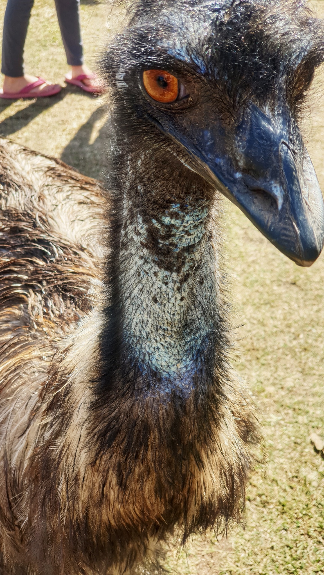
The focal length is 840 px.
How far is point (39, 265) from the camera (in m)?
2.04
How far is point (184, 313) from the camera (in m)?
1.46
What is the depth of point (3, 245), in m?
2.07
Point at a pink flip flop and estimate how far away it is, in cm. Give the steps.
Location: (85, 86)
Edges: (65, 76), (103, 90)
Size in pixels = √((103 − 65)² + (90 − 76)²) = 40 px
Real size ≈ 18.0 cm
Distance = focal length × real size ÷ size in pixels = 840 × 18.0 ÷ 40 = 378.0 cm
